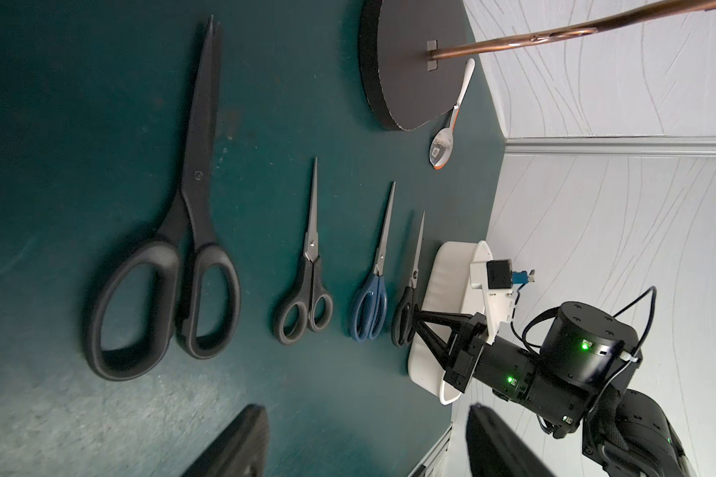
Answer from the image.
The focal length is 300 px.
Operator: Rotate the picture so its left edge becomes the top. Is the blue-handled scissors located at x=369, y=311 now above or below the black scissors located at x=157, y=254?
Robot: below
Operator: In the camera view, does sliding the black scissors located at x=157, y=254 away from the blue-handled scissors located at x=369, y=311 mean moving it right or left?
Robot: left
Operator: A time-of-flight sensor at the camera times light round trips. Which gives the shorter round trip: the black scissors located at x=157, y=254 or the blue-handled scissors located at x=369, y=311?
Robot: the black scissors
